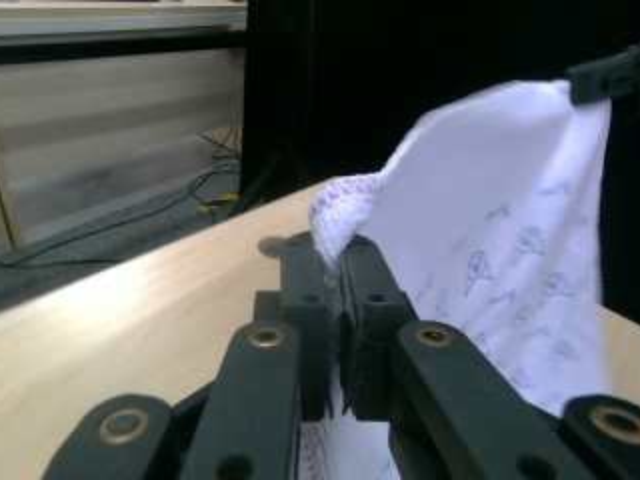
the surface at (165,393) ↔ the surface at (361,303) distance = 0.339m.
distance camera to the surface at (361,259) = 0.096m.
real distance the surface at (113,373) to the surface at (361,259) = 0.353m.
